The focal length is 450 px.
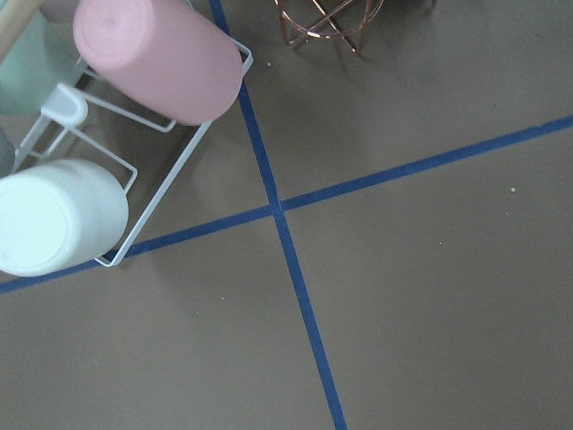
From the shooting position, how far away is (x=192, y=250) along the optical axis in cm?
39.4

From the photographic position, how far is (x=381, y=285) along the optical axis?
38.5 cm

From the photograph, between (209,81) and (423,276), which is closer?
(209,81)

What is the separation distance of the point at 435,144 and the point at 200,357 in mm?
271

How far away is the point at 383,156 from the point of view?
38.9 cm

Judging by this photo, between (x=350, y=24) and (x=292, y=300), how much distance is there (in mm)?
244

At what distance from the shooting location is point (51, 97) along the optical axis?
0.813 ft

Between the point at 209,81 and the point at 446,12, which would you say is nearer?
the point at 209,81

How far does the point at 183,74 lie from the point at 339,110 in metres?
0.16

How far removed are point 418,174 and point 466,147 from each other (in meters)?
0.05

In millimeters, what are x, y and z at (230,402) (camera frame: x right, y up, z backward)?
(-48, -161, -388)

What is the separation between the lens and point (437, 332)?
381mm

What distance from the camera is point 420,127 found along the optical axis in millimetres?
388

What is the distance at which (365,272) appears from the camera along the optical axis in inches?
15.20

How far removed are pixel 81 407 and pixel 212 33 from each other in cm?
33.0

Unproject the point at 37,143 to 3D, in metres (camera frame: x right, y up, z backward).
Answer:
(-0.222, 0.063, -0.402)

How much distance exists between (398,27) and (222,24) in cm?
15.3

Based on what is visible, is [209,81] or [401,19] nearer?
[209,81]

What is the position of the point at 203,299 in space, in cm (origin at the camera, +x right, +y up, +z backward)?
(-7.2, -7.4, -39.2)

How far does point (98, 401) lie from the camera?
393 millimetres

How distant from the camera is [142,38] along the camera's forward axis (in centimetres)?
24.5
